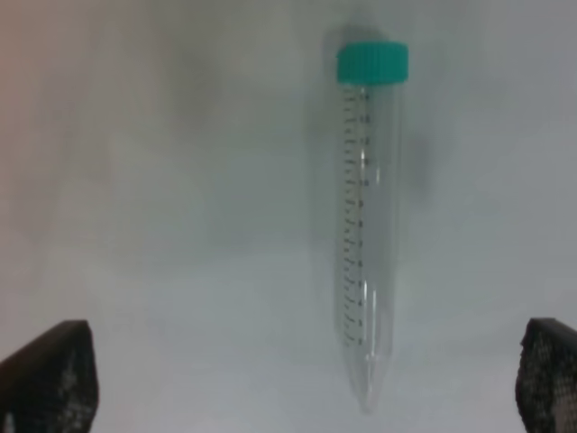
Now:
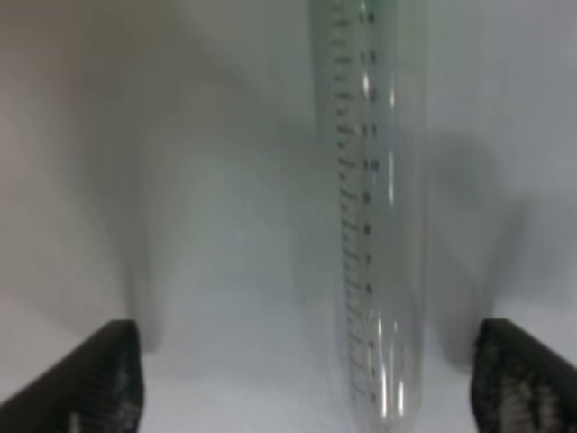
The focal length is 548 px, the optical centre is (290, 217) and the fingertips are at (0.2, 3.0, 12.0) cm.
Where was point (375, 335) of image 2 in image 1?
[362, 296]
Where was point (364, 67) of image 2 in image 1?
[362, 146]
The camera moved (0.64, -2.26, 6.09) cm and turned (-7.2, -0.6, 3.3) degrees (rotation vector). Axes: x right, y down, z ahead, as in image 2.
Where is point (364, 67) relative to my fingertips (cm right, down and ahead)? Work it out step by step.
In image 1: (362, 146)
Lens distortion: small
Corrected for the turn = (362, 146) rotated by (7.2, 0.6, -3.3) degrees = (363, 70)
Parallax in y = 70 - 67 = 3 px, too small to triangulate
Depth ≈ 11.4 cm
Right of the camera = (x - centre x) · depth / focal length = (364 - 290) · 11.4 / 548 = 1.5 cm
Down from the camera = (y - centre y) · depth / focal length = (67 - 217) · 11.4 / 548 = -3.1 cm
From the fingertips = (right, down, depth) - fingertips = (1.5, -3.1, 11.4) - (0.2, 3.0, 12.0) = (1.3, -6.1, -0.6) cm
Between the fingers? no
